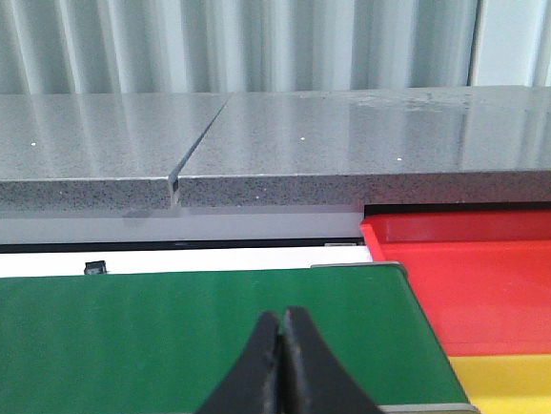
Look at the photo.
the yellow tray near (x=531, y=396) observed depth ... 339 mm
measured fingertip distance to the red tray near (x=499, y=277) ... 441 mm
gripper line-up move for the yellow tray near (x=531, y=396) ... right: 176 mm, down: 168 mm
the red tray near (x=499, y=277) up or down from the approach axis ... down
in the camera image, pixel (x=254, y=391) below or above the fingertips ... below
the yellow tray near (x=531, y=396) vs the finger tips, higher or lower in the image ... lower
